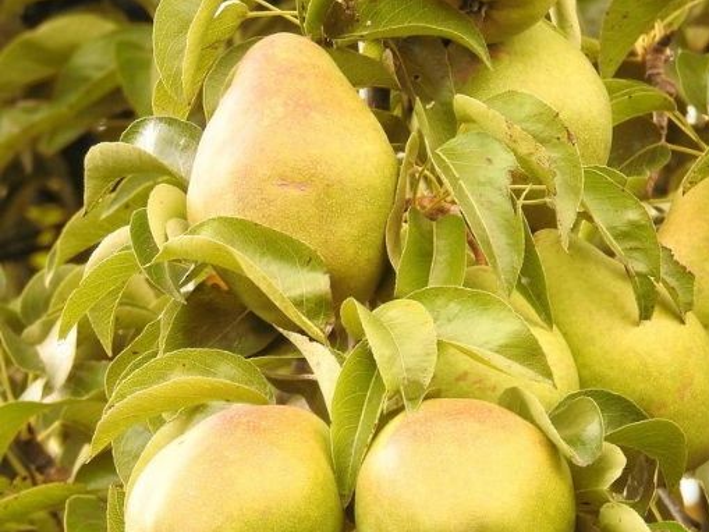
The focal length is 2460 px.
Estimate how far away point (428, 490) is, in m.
0.78
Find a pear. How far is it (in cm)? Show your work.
Location: (298, 159)
Opposite edges: (243, 59), (374, 287)
Size in the image = √((374 − 243)² + (287 − 59)²) = 263 px
Real size ≈ 9.2 cm
Depth = focal length × real size ÷ size in the image = 2460 × 9.2 ÷ 263 = 86.1 cm
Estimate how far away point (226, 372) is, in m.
0.84
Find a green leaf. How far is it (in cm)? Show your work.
Location: (178, 389)
Opposite edges: (96, 425), (255, 366)
Size in the image = √((255 − 96)² + (425 − 366)²) = 170 px
Real size ≈ 5.8 cm
Depth = focal length × real size ÷ size in the image = 2460 × 5.8 ÷ 170 = 83.9 cm
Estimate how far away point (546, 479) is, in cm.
79.6
